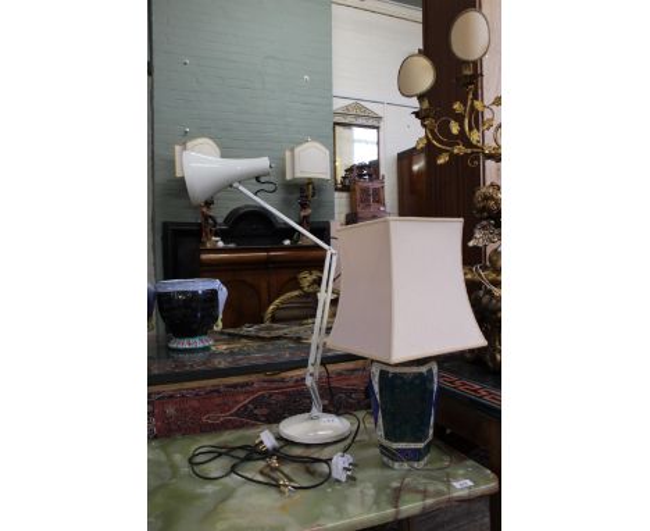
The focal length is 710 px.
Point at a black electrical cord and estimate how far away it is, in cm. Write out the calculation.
Position in the image: (249, 458)
Edge pixels: (188, 458), (331, 470)
Apparent size = √((331 - 188)² + (470 - 458)²) = 144 px
True size ≈ 33.9 cm
Distance = focal length · true size / apparent size = 710 · 33.9 / 144 = 167.1 cm
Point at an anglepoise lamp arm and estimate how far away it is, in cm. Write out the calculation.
Position in the image: (322, 302)
Edge pixels: (236, 182), (320, 413)
Apparent size = √((320 - 236)² + (413 - 182)²) = 246 px
True size ≈ 61.0 cm
Distance = focal length · true size / apparent size = 710 · 61.0 / 246 = 176.1 cm
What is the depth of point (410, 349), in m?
1.439
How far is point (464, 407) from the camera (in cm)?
176.5
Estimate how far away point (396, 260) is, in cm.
145.3
